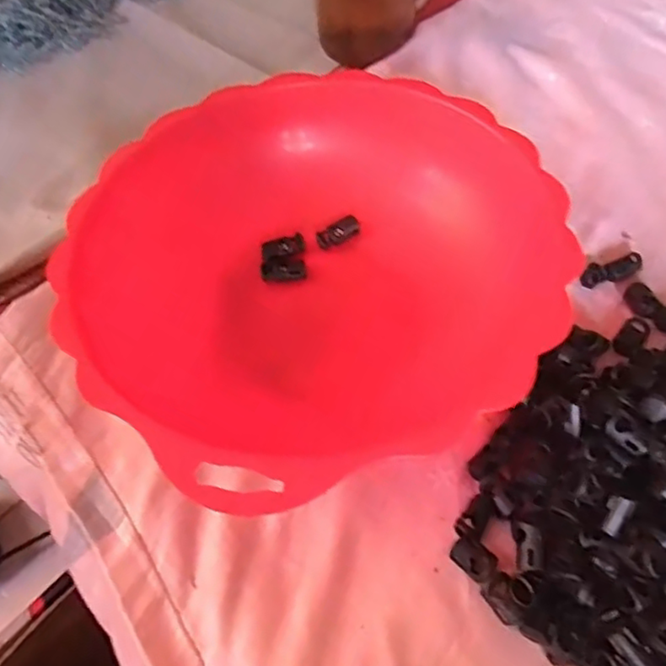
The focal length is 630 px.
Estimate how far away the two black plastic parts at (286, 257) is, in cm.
38.0
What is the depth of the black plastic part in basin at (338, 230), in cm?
38.9
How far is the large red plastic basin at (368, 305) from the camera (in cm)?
32.9
